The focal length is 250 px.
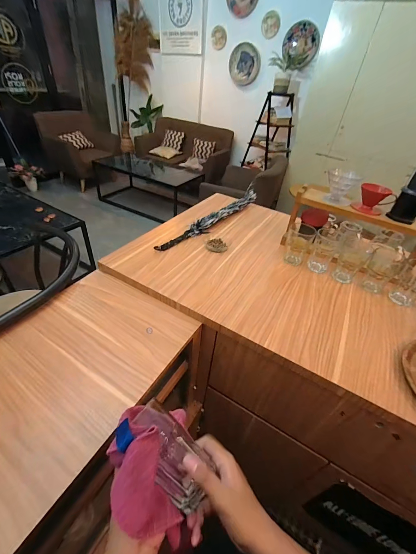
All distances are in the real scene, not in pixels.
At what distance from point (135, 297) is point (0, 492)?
1.464 feet

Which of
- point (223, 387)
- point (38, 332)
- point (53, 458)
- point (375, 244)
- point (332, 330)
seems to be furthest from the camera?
point (375, 244)

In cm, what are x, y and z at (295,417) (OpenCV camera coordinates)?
(24.7, 40.1, 70.7)

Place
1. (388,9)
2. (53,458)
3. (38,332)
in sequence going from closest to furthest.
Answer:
(53,458) → (38,332) → (388,9)

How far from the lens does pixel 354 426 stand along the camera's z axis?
1.951 feet

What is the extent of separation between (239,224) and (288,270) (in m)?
0.30

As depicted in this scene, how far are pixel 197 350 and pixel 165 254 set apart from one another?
1.117 feet

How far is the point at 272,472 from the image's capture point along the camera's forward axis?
1098 mm

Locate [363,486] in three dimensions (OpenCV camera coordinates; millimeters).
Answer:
(437, 588, 699)

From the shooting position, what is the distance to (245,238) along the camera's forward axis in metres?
0.98

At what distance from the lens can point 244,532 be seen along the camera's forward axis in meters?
0.30

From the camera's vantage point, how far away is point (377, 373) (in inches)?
22.40

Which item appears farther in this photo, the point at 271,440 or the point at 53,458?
the point at 271,440

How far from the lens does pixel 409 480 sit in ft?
1.95

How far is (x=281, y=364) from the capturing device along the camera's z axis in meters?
0.61

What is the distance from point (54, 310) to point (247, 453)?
1.05m

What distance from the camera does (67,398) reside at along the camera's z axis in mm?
502

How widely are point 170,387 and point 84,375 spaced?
24.6 centimetres

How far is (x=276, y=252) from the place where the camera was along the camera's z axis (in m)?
0.95

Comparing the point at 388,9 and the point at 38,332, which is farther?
the point at 388,9

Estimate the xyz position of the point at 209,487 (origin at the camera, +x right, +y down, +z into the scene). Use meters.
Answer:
(0.002, 0.265, 0.313)

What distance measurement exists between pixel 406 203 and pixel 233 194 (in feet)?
5.60

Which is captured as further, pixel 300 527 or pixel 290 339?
pixel 300 527
